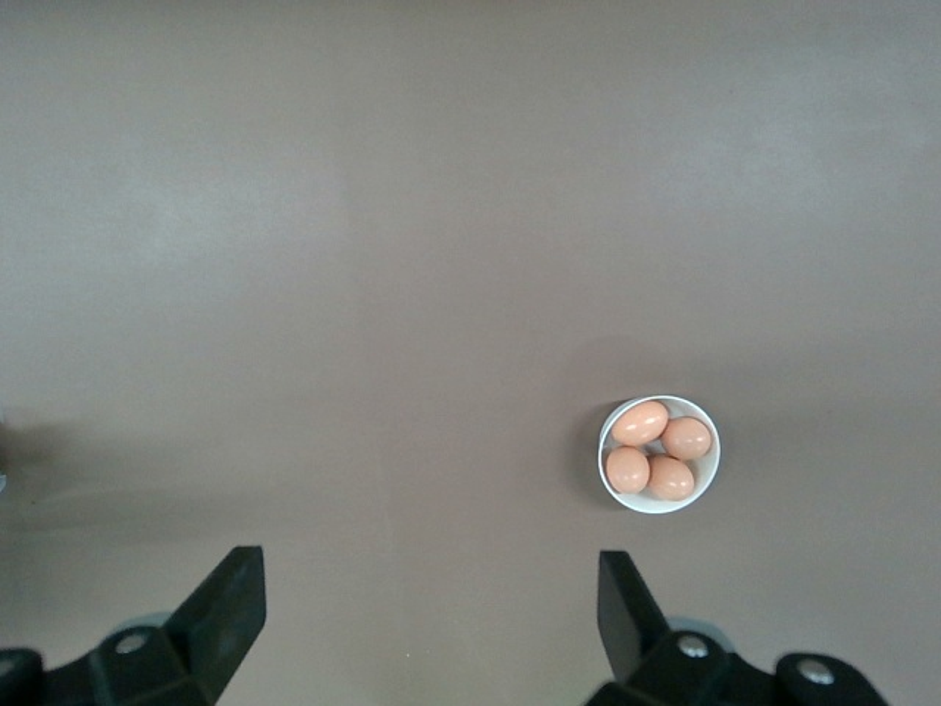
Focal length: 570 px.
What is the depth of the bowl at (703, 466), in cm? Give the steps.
True span ≈ 11.7 cm
Edges: (597, 455), (719, 455)
Span in pixels = 719 - 597 = 122 px
Distance from the camera = focal length * true span / span in pixels = 570 * 11.7 / 122 = 54.7 cm
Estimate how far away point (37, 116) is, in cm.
53.0
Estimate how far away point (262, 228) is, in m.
0.549
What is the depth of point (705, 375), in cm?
57.9
